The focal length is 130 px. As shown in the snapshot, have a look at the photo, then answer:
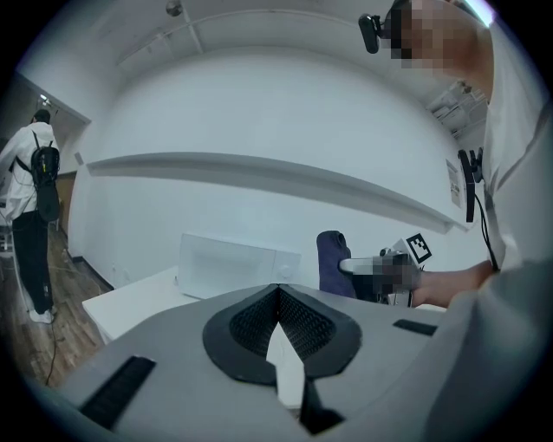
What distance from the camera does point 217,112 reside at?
74.4 cm

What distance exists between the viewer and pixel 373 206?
36.05 inches

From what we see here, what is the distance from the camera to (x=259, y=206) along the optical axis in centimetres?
88.9

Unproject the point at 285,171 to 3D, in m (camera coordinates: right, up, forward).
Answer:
(0.064, 0.349, 0.878)

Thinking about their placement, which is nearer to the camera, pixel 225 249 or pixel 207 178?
pixel 225 249

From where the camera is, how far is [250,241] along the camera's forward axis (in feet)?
2.867

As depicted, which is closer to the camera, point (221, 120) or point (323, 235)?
point (323, 235)

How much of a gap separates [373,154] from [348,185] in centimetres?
29.8

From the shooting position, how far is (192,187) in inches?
34.72

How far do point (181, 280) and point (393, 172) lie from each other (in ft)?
4.726

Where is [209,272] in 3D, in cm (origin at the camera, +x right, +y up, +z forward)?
(-25.0, -19.3, 43.9)

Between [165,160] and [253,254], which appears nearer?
[253,254]

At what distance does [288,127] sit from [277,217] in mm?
611

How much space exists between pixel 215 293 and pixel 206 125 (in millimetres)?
1037

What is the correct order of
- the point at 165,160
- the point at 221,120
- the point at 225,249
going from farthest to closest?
the point at 165,160
the point at 221,120
the point at 225,249

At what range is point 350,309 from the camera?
0.197 ft

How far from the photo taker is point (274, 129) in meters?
0.744

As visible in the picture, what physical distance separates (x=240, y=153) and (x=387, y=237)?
4.262ft

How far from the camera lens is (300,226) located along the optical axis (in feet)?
2.921

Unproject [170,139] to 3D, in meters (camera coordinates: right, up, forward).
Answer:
(-0.804, 0.620, 0.729)

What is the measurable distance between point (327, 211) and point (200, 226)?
919mm

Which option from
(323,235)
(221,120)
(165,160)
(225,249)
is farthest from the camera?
(165,160)

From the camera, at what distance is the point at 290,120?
29.52 inches
